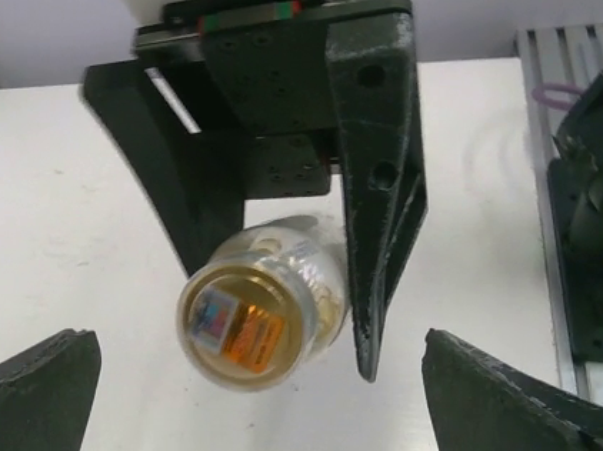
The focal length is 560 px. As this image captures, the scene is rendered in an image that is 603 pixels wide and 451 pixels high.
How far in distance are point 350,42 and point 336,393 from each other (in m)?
0.312

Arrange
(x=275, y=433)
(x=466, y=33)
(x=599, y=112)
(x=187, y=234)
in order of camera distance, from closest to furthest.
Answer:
(x=187, y=234) → (x=599, y=112) → (x=275, y=433) → (x=466, y=33)

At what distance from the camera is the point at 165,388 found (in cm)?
43.2

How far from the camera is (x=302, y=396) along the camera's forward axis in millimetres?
413

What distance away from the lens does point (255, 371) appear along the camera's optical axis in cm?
15.6

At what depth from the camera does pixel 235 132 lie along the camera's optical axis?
20.8 centimetres

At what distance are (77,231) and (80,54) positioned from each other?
0.313 metres

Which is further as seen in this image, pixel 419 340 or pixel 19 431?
pixel 419 340

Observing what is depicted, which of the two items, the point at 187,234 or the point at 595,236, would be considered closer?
the point at 187,234

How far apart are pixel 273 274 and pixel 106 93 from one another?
0.249 feet

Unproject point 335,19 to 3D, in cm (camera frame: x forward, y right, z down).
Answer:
(15.6, 0.9, -5.5)

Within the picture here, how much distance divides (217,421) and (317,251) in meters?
0.274

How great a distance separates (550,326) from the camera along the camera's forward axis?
1.395 ft

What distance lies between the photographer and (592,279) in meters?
0.437

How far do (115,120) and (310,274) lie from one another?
0.258ft

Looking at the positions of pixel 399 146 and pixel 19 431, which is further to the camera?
pixel 399 146

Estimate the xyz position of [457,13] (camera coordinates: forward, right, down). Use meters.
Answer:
(0.657, 0.172, -0.233)

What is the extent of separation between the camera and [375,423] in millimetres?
394

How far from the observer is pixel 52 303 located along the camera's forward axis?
502 mm

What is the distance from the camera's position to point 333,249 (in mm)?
193

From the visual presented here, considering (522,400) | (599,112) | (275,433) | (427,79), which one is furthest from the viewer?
(427,79)

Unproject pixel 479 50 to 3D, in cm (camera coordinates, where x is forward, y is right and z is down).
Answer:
(68.4, 20.4, -20.1)

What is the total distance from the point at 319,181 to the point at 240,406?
24.5cm
